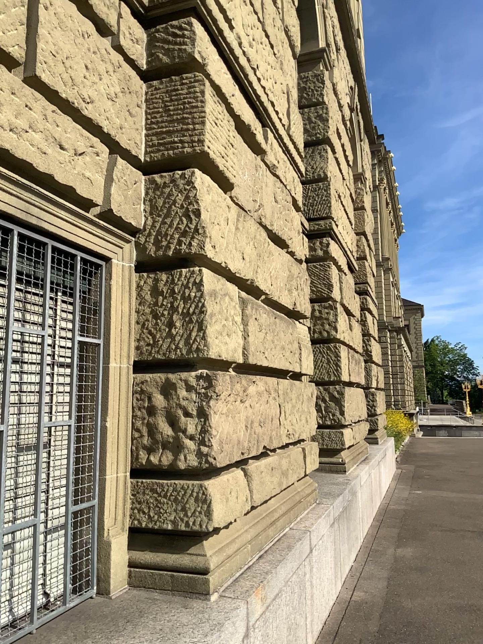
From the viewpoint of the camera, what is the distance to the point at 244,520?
9.19 ft

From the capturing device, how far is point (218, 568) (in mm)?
2518

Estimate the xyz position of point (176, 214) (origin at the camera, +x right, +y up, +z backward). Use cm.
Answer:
(-32, 50, -264)

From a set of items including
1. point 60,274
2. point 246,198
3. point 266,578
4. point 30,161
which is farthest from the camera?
point 246,198

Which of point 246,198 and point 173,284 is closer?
point 173,284

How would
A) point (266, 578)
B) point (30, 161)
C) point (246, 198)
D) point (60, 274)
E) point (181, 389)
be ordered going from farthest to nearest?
point (246, 198) → point (266, 578) → point (181, 389) → point (60, 274) → point (30, 161)

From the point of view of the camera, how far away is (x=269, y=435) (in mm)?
3301

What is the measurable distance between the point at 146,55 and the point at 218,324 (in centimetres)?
144

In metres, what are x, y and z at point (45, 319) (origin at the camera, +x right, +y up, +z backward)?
(-0.81, -0.02, -2.24)

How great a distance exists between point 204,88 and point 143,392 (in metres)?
1.61

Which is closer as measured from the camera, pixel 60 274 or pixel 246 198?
pixel 60 274

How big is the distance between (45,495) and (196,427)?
27.4 inches

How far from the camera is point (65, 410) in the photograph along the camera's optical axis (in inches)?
92.9

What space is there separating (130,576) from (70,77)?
218cm

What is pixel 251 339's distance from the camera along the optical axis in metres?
3.15

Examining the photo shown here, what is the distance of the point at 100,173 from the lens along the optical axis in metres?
2.41

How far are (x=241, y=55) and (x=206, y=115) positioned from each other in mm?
1037

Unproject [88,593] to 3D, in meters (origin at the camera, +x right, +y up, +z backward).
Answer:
(-0.67, -1.22, -2.36)

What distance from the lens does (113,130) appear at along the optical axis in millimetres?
2512

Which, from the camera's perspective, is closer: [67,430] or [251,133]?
[67,430]

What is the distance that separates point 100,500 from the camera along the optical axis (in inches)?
95.6

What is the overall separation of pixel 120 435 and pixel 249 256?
1.36 metres

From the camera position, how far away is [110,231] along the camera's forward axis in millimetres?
2539
